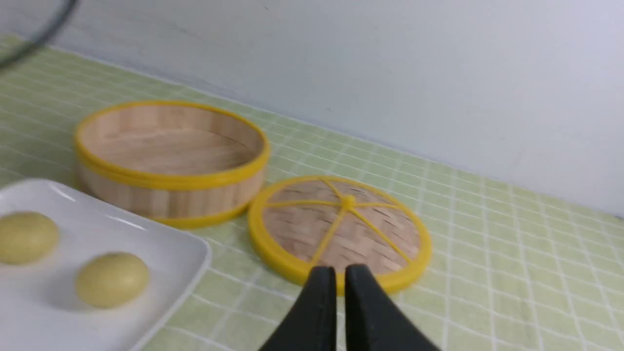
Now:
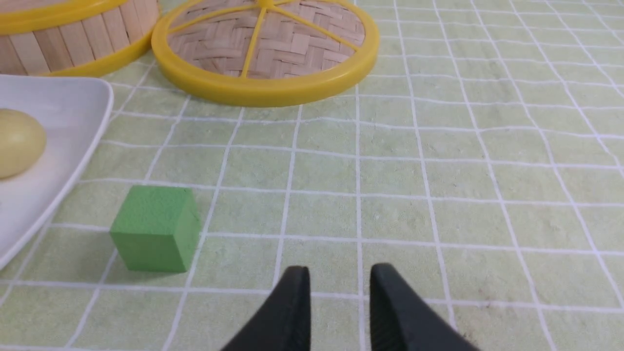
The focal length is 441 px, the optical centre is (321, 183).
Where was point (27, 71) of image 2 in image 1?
[150, 214]
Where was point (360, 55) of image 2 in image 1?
[411, 268]
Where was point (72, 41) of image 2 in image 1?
[193, 201]
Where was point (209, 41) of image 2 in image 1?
[294, 224]
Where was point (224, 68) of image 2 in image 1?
[299, 251]
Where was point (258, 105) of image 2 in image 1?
hidden
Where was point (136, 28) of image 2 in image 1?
[241, 197]
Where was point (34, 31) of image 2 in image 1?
[171, 190]
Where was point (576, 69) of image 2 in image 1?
[599, 332]
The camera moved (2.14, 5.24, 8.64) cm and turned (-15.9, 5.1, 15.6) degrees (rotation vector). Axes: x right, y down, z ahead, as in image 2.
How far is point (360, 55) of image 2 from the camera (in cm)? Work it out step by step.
Same point in image 1: (411, 268)
Lens distortion: small
With the camera's turn undone = (411, 268) rotated by (15.9, -5.1, -15.6) degrees = (373, 124)
Shift in y = 124 − 55 = 69 px
Pixels from centre = 124 − 183 = -59 px
Depth = (focal length × move down − pixels from centre × move ahead) / shift = (441 × 5.24 − (-59) × 8.64) / 69 = (2310.84 − (-509.76)) / 69 = 2820.6 / 69 = 40.9 cm
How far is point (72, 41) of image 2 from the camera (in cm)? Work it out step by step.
Same point in image 1: (193, 201)
Lens distortion: small
With the camera's turn undone = (193, 201) rotated by (15.9, -5.1, -15.6) degrees = (140, 118)
Shift in y = 118 − 41 = 77 px
Pixels from centre = 118 − 183 = -65 px
Depth = (focal length × move down − pixels from centre × move ahead) / shift = (441 × 5.24 − (-65) × 8.64) / 77 = (2310.84 − (-561.6)) / 77 = 2872.44 / 77 = 37.3 cm
